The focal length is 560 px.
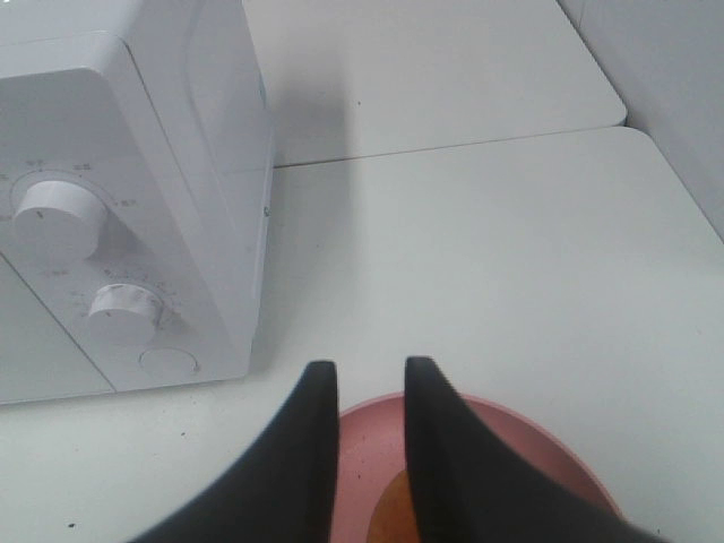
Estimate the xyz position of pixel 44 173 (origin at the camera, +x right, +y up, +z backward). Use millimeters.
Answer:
(-139, 34, -249)

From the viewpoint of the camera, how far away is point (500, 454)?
8.0cm

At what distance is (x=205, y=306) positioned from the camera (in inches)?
12.84

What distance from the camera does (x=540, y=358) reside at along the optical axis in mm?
395

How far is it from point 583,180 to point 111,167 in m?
0.41

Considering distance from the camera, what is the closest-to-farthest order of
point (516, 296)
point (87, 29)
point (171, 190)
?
point (87, 29) < point (171, 190) < point (516, 296)

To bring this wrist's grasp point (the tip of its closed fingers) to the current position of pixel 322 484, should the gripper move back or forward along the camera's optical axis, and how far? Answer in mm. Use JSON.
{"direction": "back", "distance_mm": 31}

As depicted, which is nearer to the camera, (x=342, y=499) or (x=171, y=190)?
(x=171, y=190)

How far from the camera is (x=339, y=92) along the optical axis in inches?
25.67

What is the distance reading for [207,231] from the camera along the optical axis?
322mm

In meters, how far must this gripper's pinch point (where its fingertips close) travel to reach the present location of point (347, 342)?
0.30

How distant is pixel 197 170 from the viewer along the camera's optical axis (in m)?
0.32

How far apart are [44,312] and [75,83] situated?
0.15 metres

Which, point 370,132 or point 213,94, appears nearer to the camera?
point 213,94

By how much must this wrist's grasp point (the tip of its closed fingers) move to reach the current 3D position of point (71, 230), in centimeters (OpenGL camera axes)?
(-13.0, 4.1, -13.4)

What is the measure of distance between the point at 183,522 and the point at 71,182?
8.91 inches

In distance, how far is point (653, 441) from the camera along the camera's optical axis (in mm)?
349

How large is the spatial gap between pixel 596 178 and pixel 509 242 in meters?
0.12

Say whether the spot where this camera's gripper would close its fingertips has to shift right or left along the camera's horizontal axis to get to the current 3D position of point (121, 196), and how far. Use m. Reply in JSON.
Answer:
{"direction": "left", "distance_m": 0.111}

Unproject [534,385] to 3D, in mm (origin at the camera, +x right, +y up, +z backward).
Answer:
(115, -90, -381)

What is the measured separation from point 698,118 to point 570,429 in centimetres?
28.0

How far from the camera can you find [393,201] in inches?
20.37

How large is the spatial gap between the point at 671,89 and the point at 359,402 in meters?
0.38

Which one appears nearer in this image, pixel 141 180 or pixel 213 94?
pixel 141 180

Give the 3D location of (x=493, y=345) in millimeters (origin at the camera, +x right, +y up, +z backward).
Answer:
(93, -67, -405)

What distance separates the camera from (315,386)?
10.2 centimetres

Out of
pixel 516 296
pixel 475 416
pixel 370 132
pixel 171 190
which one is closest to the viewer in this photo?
pixel 475 416
